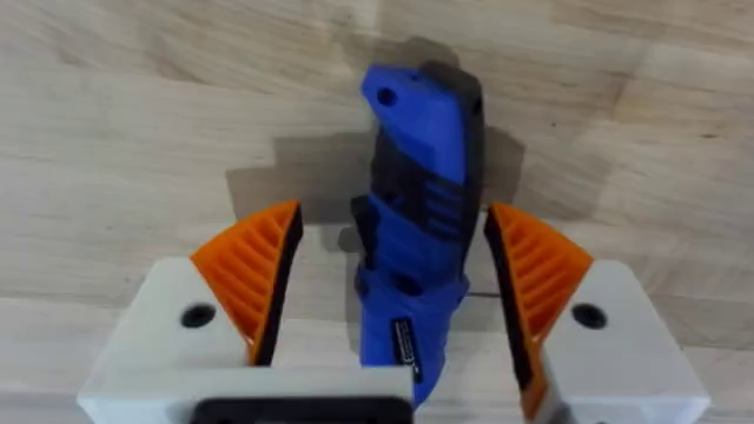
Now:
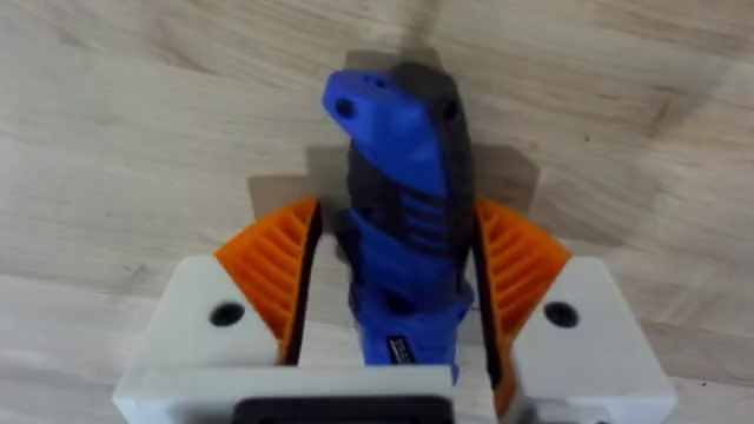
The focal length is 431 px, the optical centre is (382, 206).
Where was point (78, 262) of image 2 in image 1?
[78, 277]
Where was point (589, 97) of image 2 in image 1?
[553, 86]
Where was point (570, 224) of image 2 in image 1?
[546, 205]
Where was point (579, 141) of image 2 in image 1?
[547, 127]
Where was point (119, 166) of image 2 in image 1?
[119, 178]
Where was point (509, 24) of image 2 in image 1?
[477, 24]
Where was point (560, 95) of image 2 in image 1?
[527, 86]
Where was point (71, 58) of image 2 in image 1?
[71, 76]
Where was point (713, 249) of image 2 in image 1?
[675, 219]
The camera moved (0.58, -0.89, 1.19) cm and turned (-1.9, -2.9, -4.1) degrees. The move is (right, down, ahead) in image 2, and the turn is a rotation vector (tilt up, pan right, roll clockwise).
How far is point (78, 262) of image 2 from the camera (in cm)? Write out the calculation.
Same point in image 1: (78, 277)
Lens distortion: small
Corrected for the turn = (78, 277) rotated by (1.9, 2.9, 4.1) degrees = (107, 240)
Parallax in x = 107 − 78 = 29 px
Pixels from centre = 107 − 382 = -275 px
Depth = (focal length × move right − pixels from centre × move ahead) ÷ parallax = (431 × 0.58 − (-275) × 1.19) ÷ 29 = (249.98 − (-327.25)) ÷ 29 = 577.23 ÷ 29 = 19.9 cm
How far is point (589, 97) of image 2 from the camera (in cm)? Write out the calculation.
Same point in image 1: (553, 86)
Lens distortion: small
Corrected for the turn = (553, 86) rotated by (1.9, 2.9, 4.1) degrees = (590, 81)
Parallax in y = 81 − 97 = -16 px
Pixels from centre = 81 − 206 = -125 px
Depth = (focal length × move down − pixels from centre × move ahead) ÷ parallax = (431 × (-0.89) − (-125) × 1.19) ÷ (-16) = (-383.59 − (-148.75)) ÷ (-16) = -234.84 ÷ (-16) = 14.7 cm
